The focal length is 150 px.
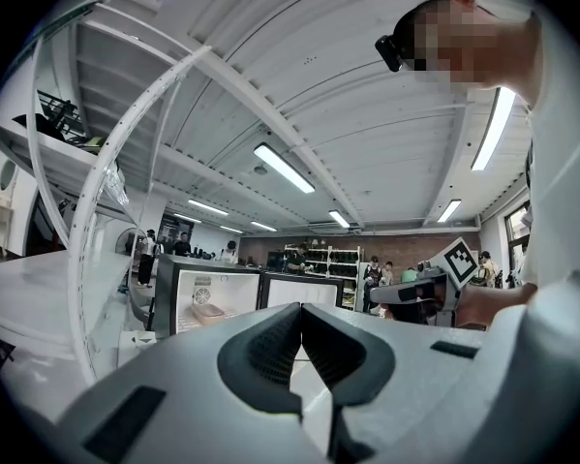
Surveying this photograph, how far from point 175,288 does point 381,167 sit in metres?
2.71

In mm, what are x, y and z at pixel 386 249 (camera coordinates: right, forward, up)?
(3088, 4115, -558)

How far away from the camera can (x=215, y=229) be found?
5209mm

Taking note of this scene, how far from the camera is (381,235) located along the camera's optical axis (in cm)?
429.2

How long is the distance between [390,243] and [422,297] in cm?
496.4

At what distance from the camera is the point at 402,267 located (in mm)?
3737

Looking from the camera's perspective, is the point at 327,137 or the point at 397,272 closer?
the point at 327,137

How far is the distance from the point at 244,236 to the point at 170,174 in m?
3.33

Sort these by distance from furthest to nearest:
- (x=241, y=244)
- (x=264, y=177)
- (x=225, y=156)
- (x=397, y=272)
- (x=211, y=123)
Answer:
1. (x=241, y=244)
2. (x=397, y=272)
3. (x=264, y=177)
4. (x=225, y=156)
5. (x=211, y=123)

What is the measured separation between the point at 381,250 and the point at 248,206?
4550mm

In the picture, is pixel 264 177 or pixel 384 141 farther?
pixel 264 177

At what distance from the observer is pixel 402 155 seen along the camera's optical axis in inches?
63.74

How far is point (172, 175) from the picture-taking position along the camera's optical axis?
9.997 feet

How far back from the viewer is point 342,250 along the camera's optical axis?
4574mm

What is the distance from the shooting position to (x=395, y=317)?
20.3 centimetres

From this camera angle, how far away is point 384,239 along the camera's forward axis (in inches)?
166.07

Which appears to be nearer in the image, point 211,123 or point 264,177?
point 211,123

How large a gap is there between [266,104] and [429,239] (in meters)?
5.31

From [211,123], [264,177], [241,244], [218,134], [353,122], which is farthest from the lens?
[241,244]

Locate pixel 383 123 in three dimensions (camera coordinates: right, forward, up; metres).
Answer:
(1.062, 1.263, 1.257)

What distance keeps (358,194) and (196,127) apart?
3.21m

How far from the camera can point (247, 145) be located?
6.683 feet

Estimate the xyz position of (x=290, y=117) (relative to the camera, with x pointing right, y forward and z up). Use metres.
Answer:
(-0.002, 1.479, 1.357)
